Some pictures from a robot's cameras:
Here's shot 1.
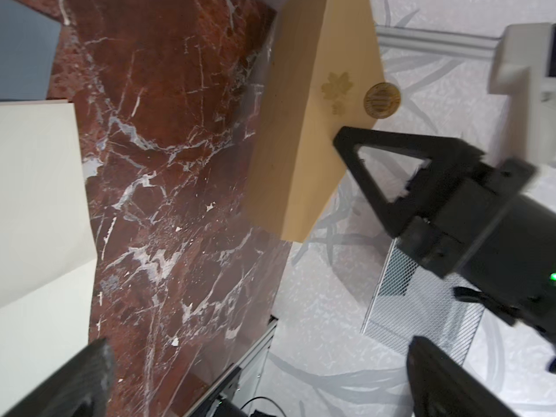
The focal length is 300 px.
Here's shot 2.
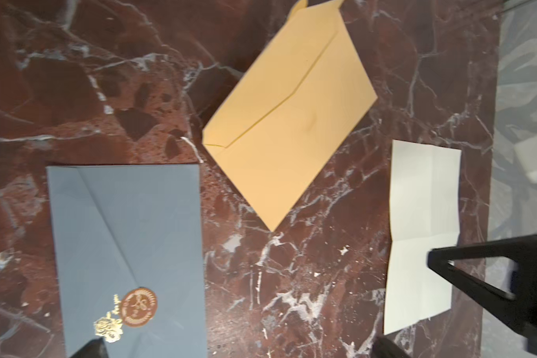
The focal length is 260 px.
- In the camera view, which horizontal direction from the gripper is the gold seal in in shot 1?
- Right
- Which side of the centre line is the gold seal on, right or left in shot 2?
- Left
